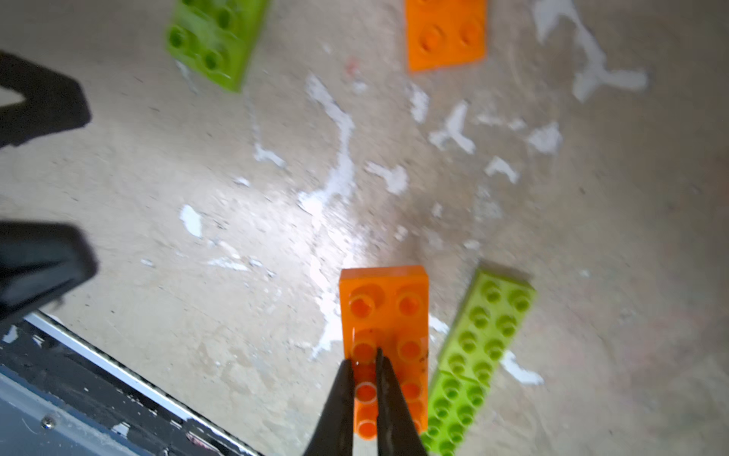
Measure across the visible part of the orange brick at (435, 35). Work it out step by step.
True span ≈ 3.1 cm
Edge pixels: (407, 35), (485, 35)
Span in the image = 485 − 407 = 78 px
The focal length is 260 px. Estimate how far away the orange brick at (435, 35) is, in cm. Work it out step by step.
Depth = focal length × true span ÷ span in the image = 260 × 3.1 ÷ 78 = 10.3 cm
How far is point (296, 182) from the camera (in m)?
0.137
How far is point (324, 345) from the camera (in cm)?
16.8
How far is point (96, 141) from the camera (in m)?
0.137
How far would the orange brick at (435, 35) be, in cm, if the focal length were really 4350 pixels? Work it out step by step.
Depth = focal length × true span ÷ span in the image = 4350 × 3.1 ÷ 78 = 172.9 cm
